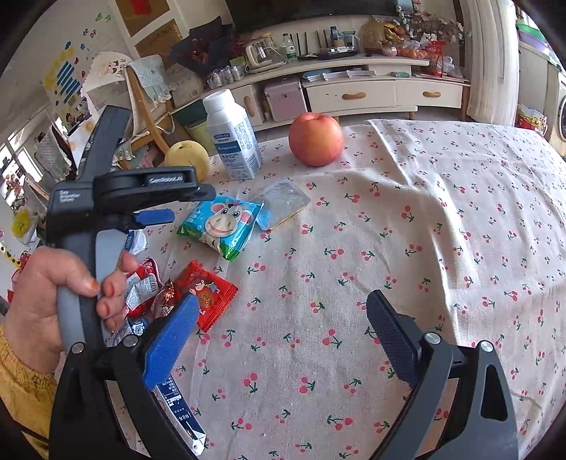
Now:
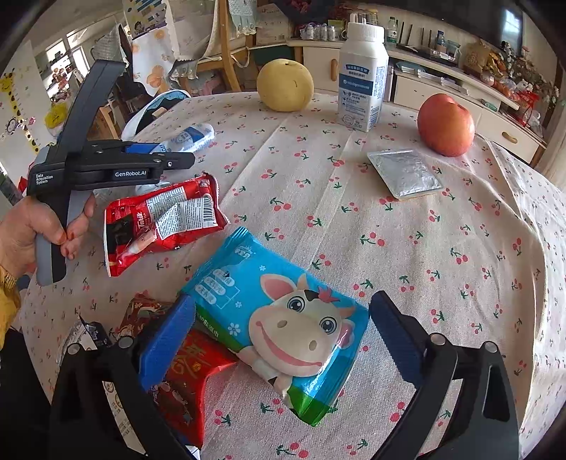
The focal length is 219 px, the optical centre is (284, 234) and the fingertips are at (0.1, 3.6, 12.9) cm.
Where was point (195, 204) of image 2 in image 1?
[144, 283]
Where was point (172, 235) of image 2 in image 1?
[138, 306]
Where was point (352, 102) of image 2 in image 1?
[232, 161]
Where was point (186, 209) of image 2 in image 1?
[140, 287]
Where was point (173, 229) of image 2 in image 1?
[137, 302]
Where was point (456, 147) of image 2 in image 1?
[326, 155]
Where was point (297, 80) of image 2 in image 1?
[190, 159]
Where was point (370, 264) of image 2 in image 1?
[256, 286]
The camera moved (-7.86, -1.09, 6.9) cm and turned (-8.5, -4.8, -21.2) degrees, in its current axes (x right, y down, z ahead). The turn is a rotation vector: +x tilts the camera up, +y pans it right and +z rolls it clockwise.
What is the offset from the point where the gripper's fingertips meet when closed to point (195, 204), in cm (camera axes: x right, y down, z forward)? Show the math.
Match in image 1: (144, 283)
Lens distortion: too large to triangulate
Depth by eye ≈ 15.7 cm
Right of the camera ≈ -6.8 cm
Down from the camera ≈ -2.3 cm
Offset = (right, down, depth) - fingertips = (-6.8, -2.3, 15.7) - (0.1, 3.6, 12.9) = (-6.9, -5.9, 2.8) cm
Would the fingertips close on that exact spot? no
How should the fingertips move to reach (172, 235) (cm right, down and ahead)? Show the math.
Match in image 1: (138, 306)
Lens distortion: too large to triangulate
Depth by eye ≈ 15.2 cm
Right of the camera ≈ -8.6 cm
Down from the camera ≈ 0.1 cm
Offset = (right, down, depth) - fingertips = (-8.6, 0.1, 15.2) - (0.1, 3.6, 12.9) = (-8.7, -3.5, 2.3) cm
Would the fingertips close on that exact spot? no
